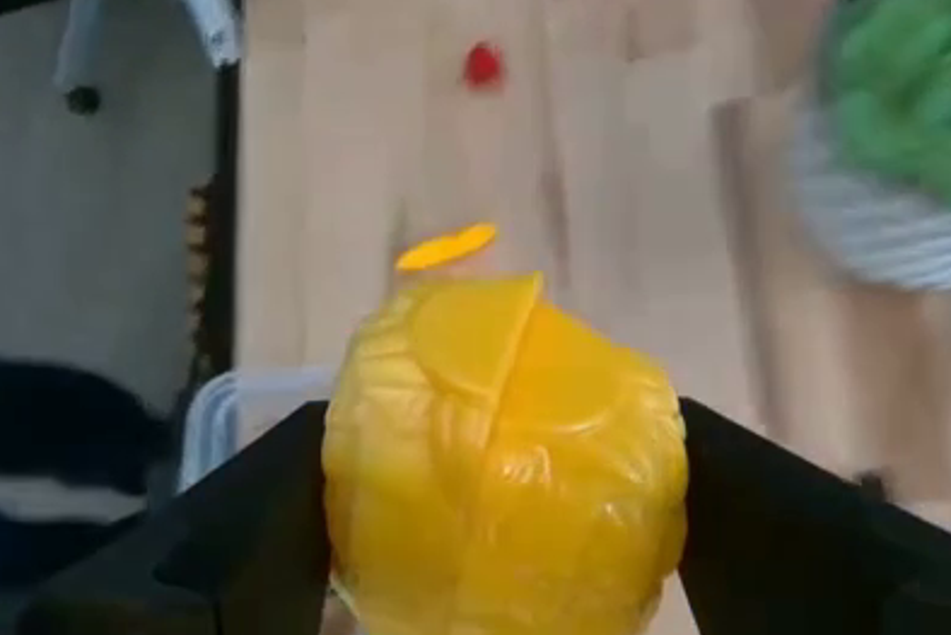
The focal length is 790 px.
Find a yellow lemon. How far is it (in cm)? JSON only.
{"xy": [505, 486], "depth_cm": 8.2}
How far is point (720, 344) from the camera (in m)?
0.427
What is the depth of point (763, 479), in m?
0.080
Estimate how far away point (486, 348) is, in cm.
9.0
